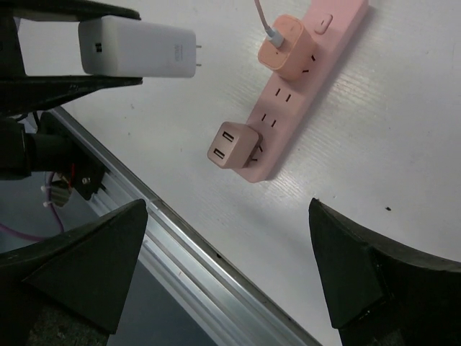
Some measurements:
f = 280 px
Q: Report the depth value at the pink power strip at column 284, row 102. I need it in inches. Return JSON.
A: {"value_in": 10.8}
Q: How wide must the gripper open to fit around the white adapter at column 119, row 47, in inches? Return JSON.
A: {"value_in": 1.2}
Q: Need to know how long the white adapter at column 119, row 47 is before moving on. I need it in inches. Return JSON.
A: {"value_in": 2.9}
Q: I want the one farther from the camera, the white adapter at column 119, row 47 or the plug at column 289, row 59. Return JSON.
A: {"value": "plug"}
